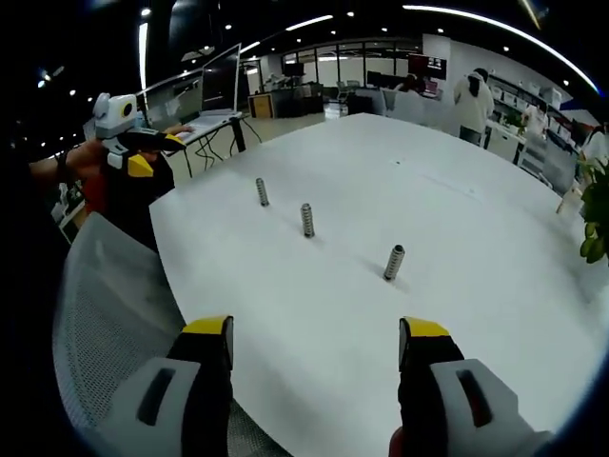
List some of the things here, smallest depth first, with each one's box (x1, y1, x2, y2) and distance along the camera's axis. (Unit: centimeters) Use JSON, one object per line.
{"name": "metal spring", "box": [383, 245, 404, 281], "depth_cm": 21.2}
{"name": "metal spring", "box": [301, 204, 315, 238], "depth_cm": 27.9}
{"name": "white desk", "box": [150, 114, 602, 457], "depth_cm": 31.0}
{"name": "metal spring", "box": [256, 178, 269, 207], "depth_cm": 35.4}
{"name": "black computer monitor", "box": [201, 44, 241, 111], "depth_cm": 47.7}
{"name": "white desk", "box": [178, 111, 246, 178], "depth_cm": 51.6}
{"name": "black computer monitor", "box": [366, 70, 384, 88], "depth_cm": 382.4}
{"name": "black computer monitor", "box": [284, 63, 304, 77], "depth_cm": 385.4}
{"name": "gray mesh chair", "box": [337, 81, 350, 102], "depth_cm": 453.2}

